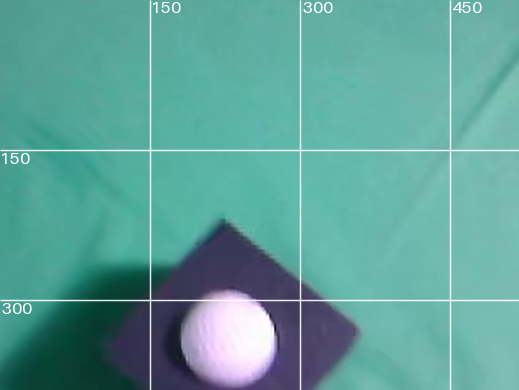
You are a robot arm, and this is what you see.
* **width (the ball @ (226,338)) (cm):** 4.4
